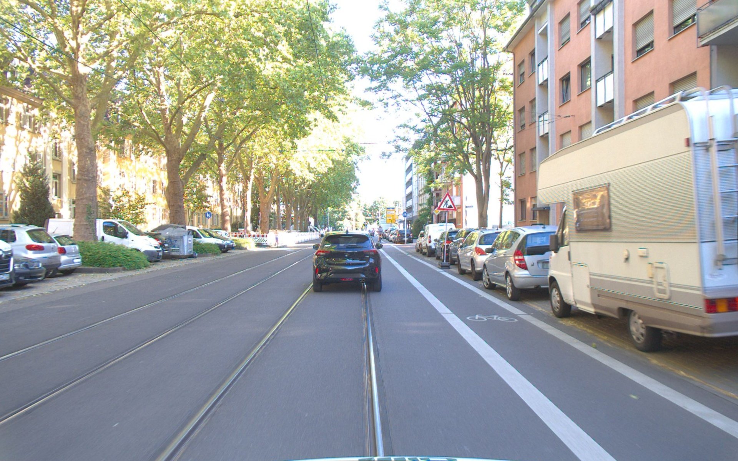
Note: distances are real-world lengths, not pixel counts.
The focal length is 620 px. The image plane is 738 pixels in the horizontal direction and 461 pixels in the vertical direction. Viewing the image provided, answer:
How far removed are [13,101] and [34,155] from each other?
4.25 metres

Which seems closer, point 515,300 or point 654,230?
point 654,230

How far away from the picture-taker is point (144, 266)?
25020 millimetres

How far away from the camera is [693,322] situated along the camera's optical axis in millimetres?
6807

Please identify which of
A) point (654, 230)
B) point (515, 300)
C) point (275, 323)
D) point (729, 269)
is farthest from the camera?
point (515, 300)

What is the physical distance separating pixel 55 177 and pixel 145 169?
16808 mm

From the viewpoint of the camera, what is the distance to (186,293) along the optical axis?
1533 cm

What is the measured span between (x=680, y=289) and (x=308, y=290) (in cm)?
994

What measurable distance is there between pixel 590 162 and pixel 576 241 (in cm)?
139

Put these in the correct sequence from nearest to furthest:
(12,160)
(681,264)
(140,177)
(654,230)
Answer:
(681,264) → (654,230) → (12,160) → (140,177)

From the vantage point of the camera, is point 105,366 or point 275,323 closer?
point 105,366

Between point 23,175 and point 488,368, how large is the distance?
42.9m

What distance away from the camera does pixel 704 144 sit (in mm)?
6482

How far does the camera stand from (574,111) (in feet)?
102

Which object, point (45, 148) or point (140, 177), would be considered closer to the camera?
point (45, 148)

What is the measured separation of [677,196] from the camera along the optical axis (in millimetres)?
6931

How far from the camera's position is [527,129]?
39.6 metres

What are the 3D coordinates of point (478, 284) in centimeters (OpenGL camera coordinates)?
(294, -156, -1762)

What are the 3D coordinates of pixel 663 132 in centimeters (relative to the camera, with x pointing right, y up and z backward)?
(333, 103, -715)

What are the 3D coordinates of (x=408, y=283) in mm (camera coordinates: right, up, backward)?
(936, -1516, -17335)

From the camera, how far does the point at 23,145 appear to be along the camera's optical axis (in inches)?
1642

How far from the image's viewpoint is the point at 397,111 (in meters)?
47.0

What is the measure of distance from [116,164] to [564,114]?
134 feet
